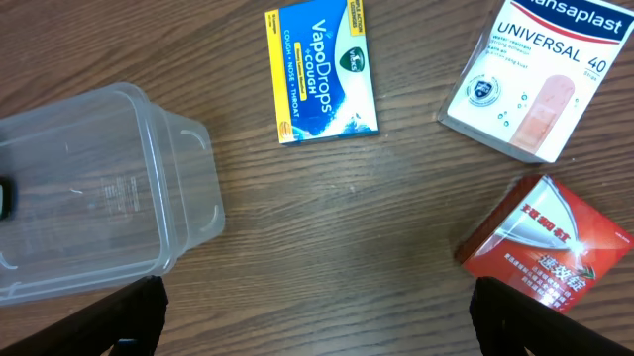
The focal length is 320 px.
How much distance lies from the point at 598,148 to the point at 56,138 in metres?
0.503

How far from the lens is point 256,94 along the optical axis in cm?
29.5

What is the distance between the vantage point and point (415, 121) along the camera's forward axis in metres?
0.266

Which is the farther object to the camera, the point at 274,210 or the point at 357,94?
the point at 274,210

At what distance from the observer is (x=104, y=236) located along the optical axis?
1.090 ft

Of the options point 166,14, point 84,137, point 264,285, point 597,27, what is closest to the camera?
point 597,27

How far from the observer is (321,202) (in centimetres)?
28.3

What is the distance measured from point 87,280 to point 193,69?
0.659 feet

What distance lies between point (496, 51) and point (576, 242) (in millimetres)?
139

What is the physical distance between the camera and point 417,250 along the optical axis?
26.6 cm

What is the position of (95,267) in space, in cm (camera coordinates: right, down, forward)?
(-23.0, 9.6, 33.5)

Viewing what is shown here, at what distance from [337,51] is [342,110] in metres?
0.046

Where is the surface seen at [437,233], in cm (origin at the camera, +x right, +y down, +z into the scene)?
(10.1, 4.7, 26.3)

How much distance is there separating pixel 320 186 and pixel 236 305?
0.138 metres

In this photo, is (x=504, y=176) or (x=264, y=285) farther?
(x=264, y=285)

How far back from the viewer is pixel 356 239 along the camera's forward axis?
277 mm

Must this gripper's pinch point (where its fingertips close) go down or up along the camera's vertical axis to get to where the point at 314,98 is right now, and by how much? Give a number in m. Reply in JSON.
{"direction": "up", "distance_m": 0.098}

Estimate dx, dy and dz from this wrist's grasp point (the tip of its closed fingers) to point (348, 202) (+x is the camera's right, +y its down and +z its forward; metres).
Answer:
(0.030, -0.013, 0.183)

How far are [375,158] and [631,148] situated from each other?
0.604ft

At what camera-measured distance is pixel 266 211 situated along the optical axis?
0.964 feet

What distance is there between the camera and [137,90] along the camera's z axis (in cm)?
20.8

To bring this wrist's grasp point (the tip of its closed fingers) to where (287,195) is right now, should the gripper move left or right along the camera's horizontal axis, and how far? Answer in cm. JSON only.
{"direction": "left", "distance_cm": 2.3}

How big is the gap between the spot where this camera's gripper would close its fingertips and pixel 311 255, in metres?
0.194

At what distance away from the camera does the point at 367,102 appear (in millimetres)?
248

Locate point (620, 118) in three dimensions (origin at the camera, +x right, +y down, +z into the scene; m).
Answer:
(0.225, -0.043, 0.234)

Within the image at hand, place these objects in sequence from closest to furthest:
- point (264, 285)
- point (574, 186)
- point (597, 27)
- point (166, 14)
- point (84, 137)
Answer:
1. point (597, 27)
2. point (574, 186)
3. point (264, 285)
4. point (166, 14)
5. point (84, 137)

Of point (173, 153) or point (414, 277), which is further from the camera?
point (414, 277)
